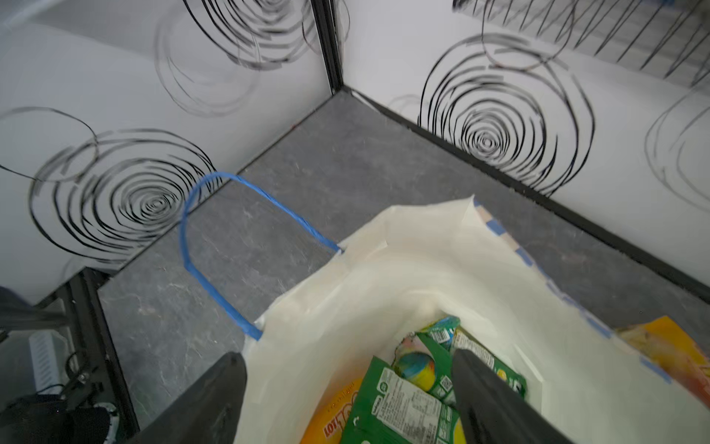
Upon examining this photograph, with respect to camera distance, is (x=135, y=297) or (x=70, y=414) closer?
(x=70, y=414)

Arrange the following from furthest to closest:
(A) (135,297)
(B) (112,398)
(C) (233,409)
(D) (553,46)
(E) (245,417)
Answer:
1. (A) (135,297)
2. (B) (112,398)
3. (D) (553,46)
4. (E) (245,417)
5. (C) (233,409)

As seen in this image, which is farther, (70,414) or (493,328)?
(70,414)

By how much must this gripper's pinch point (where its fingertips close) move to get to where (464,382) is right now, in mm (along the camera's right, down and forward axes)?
(41, 1, -10)

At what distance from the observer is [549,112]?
390 mm

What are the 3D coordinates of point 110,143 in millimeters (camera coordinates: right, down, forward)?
(-435, -134, 454)

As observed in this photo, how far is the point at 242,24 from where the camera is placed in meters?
0.494

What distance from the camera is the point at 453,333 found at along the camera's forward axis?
0.338m

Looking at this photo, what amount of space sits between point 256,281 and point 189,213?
293mm

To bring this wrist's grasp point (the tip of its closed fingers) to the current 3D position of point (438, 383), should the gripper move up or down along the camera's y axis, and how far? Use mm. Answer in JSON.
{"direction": "down", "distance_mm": 138}

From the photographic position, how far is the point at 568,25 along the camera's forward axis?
316mm

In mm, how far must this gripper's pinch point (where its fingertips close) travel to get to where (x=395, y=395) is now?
254

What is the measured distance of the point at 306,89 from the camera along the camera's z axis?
67.1cm

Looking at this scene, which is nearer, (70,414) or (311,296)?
(311,296)

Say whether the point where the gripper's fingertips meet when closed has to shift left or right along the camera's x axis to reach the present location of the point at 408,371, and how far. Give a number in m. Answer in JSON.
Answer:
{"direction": "right", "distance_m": 0.081}

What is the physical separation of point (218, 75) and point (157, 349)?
503 millimetres

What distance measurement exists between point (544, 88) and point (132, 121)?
705 millimetres

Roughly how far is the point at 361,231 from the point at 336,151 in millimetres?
409

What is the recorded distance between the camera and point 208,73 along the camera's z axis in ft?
1.640

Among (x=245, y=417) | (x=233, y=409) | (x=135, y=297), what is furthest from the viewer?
(x=135, y=297)

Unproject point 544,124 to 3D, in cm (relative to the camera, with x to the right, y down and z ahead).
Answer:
(32.2, -14.7, 40.6)

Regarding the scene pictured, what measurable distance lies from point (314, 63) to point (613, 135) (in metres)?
0.611

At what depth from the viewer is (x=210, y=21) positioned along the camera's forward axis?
1.502 ft

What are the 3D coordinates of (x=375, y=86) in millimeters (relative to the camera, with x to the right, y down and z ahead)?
(73, -323, 638)

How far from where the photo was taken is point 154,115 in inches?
18.80

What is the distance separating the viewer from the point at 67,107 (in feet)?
1.293

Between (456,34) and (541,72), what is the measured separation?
5.83 inches
